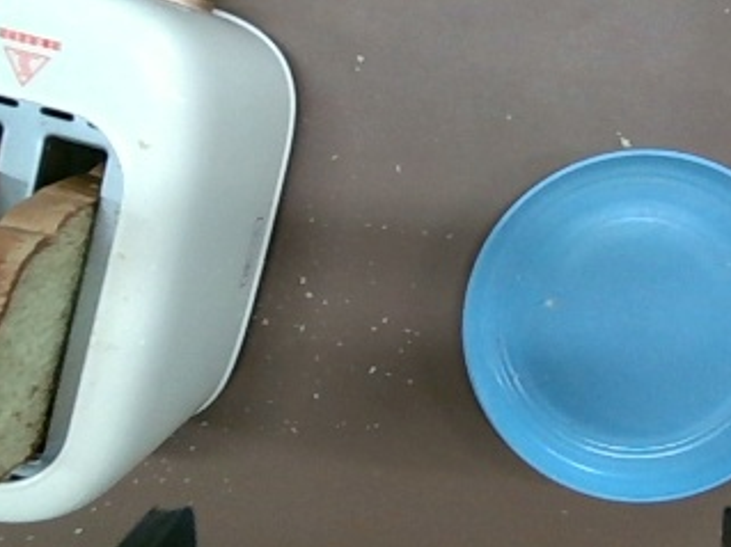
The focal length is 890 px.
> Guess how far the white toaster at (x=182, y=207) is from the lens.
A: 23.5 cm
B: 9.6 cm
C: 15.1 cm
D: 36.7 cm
D
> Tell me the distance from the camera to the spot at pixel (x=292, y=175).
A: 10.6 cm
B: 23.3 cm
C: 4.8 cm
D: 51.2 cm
D
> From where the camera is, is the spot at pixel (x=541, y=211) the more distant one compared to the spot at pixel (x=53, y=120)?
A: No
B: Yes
B
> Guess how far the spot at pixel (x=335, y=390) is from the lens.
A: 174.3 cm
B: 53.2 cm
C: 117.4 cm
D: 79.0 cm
B
